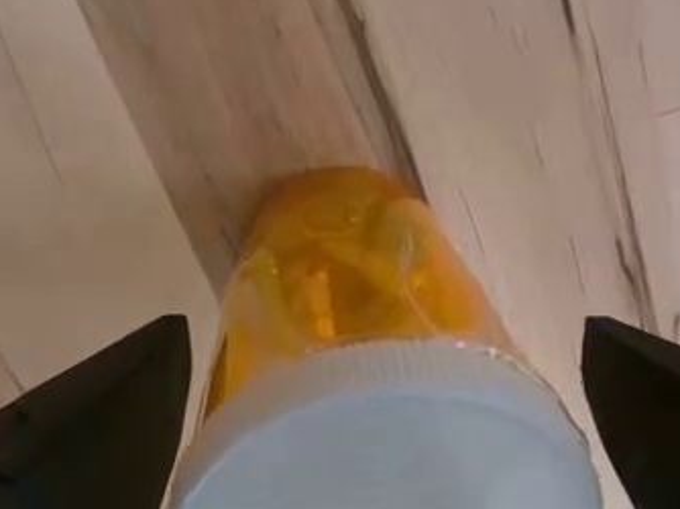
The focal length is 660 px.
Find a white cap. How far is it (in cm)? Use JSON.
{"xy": [387, 473], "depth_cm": 6.3}
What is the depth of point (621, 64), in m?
0.113
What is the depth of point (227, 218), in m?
0.120
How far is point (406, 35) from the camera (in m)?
0.109
